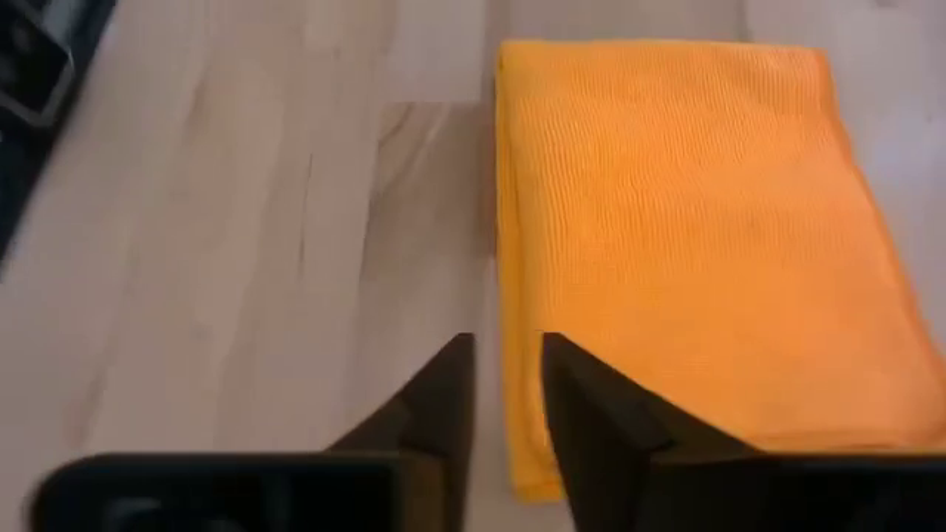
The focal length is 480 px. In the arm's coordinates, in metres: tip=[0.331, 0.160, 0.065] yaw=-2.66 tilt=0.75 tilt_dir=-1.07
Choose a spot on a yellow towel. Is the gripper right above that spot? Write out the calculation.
Yellow towel: pixel (698, 253)
Going straight down, the gripper lands at: (506, 392)
Gap right in the image ≈ 0.075 m
Gap up in the image ≈ 0.051 m
Image right, in the arm's axes = (cos(yaw), sin(yaw)) = (cos(-2.66), sin(-2.66)) = (-0.886, -0.463)
Image up, in the arm's axes = (-sin(yaw), cos(yaw)) = (0.463, -0.886)
Move = gap right × image right + gap up × image up = 0.075 × (-0.886, -0.463) + 0.051 × (0.463, -0.886) = (-0.043, -0.080) m
Target = tip + move = (0.331, 0.160) + (-0.043, -0.080) = (0.288, 0.080) m
Distance to move = √((-0.043)² + (-0.080)²) = 0.091 m
Lined up (within 0.02 m)? 0.091 ≥ 0.02, so no
